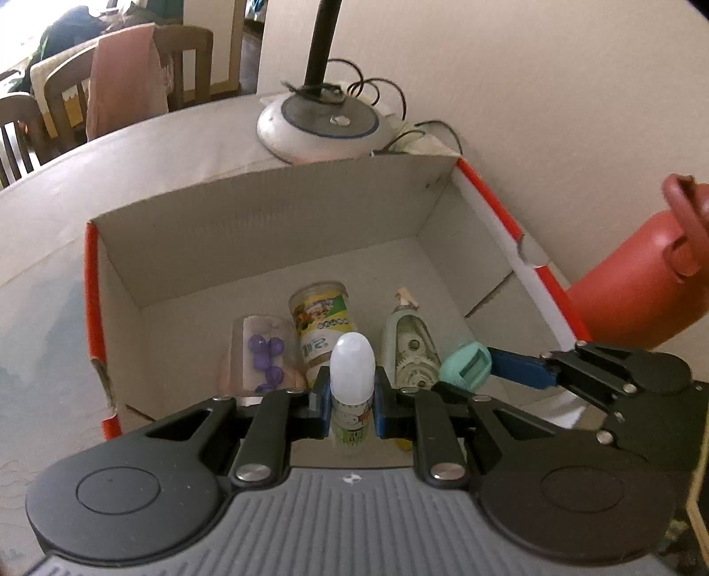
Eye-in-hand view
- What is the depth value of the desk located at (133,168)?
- Approximately 0.294 m.
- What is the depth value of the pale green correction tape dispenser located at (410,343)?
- Approximately 0.215 m.
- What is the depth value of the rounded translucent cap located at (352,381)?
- Approximately 0.118 m.
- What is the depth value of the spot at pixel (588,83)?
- Approximately 0.261 m.
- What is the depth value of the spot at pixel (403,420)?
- Approximately 0.096 m.
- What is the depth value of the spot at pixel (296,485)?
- Approximately 0.055 m.
